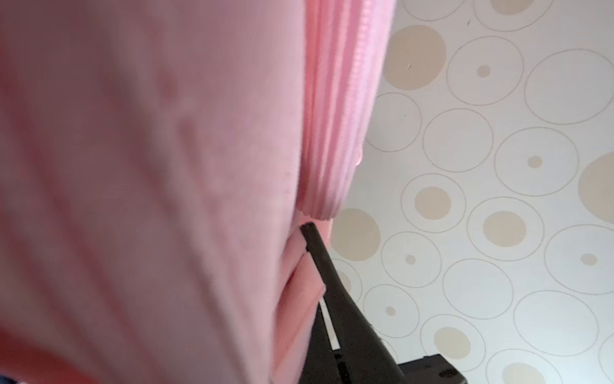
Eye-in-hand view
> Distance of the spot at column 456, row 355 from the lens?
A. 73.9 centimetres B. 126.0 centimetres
A
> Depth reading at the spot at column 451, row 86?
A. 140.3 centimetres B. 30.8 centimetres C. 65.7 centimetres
C
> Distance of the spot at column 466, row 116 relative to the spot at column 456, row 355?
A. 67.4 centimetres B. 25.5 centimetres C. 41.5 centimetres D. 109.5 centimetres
C
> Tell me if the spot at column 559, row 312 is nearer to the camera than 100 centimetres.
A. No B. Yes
B
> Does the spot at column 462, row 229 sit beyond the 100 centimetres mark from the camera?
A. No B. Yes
A
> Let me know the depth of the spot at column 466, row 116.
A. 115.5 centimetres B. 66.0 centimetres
B
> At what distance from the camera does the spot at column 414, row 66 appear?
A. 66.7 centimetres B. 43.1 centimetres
A
